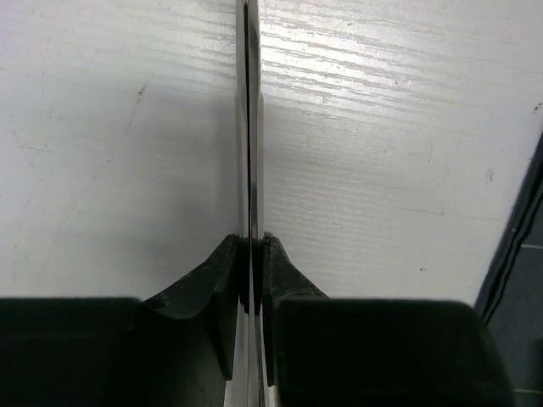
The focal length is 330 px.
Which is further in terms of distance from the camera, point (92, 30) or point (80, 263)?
point (80, 263)

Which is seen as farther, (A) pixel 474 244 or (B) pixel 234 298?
(A) pixel 474 244

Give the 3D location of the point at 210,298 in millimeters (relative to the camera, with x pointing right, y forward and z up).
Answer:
(-13, 79, -22)

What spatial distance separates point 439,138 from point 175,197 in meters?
0.116

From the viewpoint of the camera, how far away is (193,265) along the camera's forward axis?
0.153 meters

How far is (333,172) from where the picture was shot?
0.144 metres

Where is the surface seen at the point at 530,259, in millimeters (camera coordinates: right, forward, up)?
(130, 161, -26)

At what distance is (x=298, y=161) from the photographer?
0.142m

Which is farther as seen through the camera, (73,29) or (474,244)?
(474,244)

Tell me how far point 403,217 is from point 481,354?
0.424 feet

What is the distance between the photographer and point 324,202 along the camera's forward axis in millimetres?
148

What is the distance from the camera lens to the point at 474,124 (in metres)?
0.141

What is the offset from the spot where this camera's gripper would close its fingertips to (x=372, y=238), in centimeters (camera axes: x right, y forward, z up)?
(5.5, 0.5, 0.2)

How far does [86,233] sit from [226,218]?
0.062 metres

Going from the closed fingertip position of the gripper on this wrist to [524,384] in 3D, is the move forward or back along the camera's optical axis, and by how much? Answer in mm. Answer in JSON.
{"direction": "forward", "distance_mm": 34}

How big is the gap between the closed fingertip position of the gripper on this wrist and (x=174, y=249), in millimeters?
36

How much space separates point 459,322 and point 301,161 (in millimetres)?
114

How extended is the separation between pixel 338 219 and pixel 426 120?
0.056 m

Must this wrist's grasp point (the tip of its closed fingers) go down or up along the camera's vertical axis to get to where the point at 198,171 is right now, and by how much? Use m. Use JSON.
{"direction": "up", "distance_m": 0.031}

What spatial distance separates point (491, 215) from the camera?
6.07 inches

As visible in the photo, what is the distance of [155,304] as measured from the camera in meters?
0.073

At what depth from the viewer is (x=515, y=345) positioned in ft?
0.575

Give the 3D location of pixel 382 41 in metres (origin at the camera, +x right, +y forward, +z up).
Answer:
(0.046, 0.130, 0.065)

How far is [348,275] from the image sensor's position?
159mm

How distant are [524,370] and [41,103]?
268 millimetres
